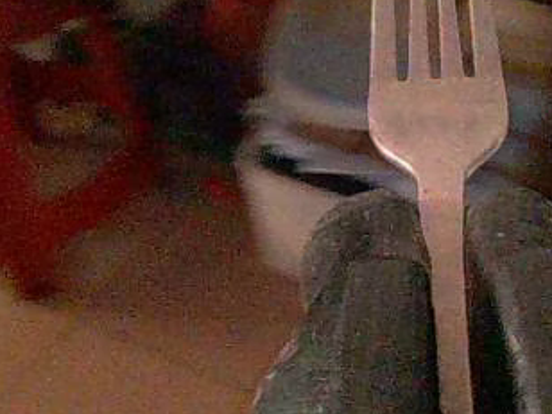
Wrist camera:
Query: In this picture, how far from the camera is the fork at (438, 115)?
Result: About 0.118 m
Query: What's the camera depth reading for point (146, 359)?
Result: About 0.968 m
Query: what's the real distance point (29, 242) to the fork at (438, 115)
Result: About 0.963 m
